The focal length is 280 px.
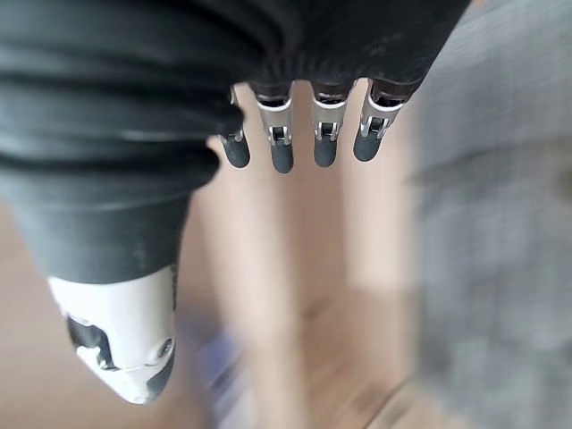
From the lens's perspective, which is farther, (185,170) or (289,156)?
(289,156)

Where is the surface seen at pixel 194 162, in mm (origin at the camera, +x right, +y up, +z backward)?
(-17, 14, -60)

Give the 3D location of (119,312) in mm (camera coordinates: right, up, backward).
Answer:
(-35, -19, -64)

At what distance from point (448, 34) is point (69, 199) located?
91 mm

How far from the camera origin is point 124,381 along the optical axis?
77mm

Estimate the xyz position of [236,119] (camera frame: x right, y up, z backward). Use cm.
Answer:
(-0.9, 2.5, -6.5)

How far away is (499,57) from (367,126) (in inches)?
24.08

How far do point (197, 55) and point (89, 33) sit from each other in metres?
0.016

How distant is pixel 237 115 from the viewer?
0.214 feet

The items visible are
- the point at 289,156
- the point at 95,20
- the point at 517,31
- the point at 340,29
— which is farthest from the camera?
the point at 517,31

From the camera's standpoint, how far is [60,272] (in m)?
0.058

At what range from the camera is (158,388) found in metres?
0.085

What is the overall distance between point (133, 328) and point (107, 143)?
43mm

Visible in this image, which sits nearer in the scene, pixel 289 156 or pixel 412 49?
pixel 412 49

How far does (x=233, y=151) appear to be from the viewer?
0.175m

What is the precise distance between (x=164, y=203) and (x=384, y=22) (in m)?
0.061

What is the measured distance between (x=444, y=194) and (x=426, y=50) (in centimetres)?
66.1

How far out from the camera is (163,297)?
0.066 m

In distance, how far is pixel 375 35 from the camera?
6.2 cm

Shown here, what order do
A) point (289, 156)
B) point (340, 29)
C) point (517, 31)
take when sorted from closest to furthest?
point (340, 29), point (289, 156), point (517, 31)

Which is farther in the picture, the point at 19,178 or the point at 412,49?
the point at 412,49

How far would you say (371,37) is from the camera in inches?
2.47

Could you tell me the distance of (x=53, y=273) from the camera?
0.059m
